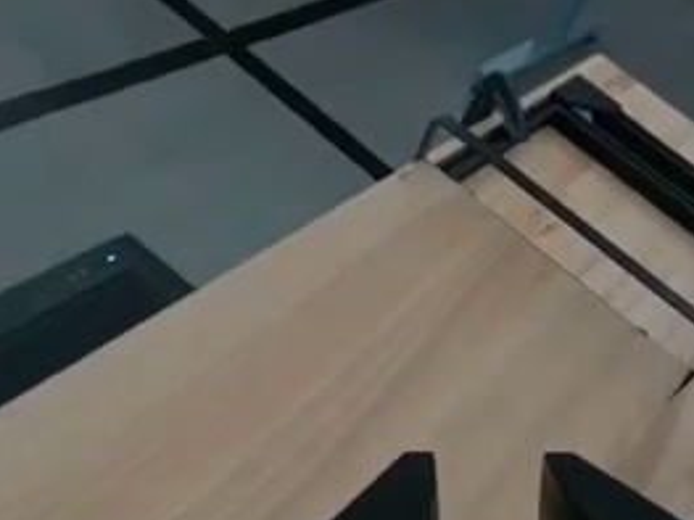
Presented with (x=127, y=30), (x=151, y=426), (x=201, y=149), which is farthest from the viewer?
(x=127, y=30)

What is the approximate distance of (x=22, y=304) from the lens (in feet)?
3.176

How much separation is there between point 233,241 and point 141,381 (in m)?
1.537

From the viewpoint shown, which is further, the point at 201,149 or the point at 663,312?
the point at 201,149

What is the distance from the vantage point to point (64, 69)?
6.983ft

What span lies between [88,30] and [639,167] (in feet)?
5.797

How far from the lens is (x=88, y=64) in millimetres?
2169

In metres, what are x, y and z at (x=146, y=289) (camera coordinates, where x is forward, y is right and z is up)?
(1.034, -0.234, -0.037)

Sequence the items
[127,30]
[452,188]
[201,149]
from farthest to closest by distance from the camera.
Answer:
1. [127,30]
2. [201,149]
3. [452,188]

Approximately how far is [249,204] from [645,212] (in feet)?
4.208

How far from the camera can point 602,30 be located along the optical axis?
2.999 m

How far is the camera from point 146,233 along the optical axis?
6.018 feet

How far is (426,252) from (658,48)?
2887 millimetres

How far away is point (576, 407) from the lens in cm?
41.6

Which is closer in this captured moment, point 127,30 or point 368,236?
point 368,236

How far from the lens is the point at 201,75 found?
2.257 metres

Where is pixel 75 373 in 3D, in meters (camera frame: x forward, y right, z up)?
(0.354, -0.109, -0.047)

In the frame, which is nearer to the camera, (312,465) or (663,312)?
(312,465)

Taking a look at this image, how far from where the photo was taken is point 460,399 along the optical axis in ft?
1.312

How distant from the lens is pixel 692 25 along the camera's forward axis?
128.35 inches

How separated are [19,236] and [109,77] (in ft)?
1.864

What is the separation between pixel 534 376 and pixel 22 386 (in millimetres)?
636

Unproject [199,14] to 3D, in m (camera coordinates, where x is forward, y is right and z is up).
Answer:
(2.428, -0.390, 0.653)
